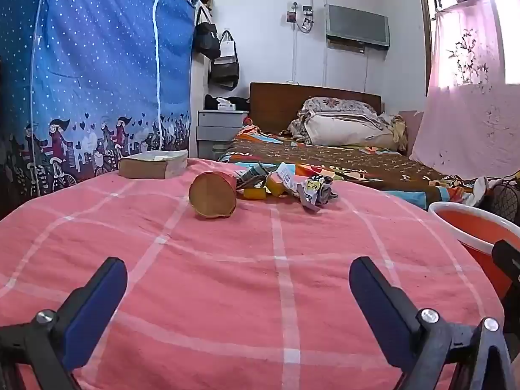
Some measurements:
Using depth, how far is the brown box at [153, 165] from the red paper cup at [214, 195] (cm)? Estimated: 17.6 cm.
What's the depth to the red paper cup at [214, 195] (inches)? About 10.8 in from the camera.
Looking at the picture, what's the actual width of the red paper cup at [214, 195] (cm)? 5.2 cm wide.
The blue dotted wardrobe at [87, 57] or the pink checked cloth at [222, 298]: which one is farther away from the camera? The blue dotted wardrobe is deeper.
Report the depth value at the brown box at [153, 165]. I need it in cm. That's 40.6 cm.
